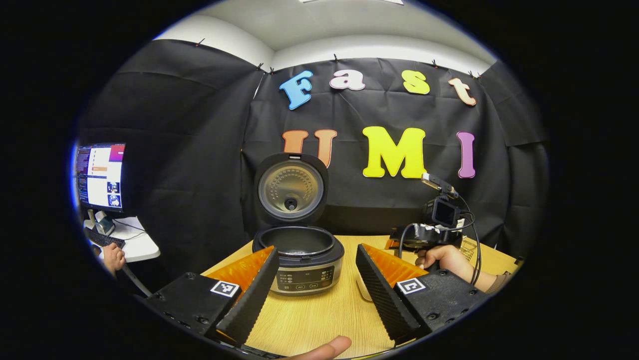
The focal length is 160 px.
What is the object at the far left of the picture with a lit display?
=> It is a computer monitor.
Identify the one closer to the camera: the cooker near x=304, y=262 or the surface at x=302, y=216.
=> The cooker near x=304, y=262
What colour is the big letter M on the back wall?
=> The letter M is yellow.
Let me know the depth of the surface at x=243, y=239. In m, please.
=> 0.876m
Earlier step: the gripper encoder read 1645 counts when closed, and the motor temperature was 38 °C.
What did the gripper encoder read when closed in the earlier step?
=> 1645 counts
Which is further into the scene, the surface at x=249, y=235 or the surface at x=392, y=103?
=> The surface at x=249, y=235
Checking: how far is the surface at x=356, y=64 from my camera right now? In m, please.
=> 0.750m
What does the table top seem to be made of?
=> The table top seems to be made of light wood.
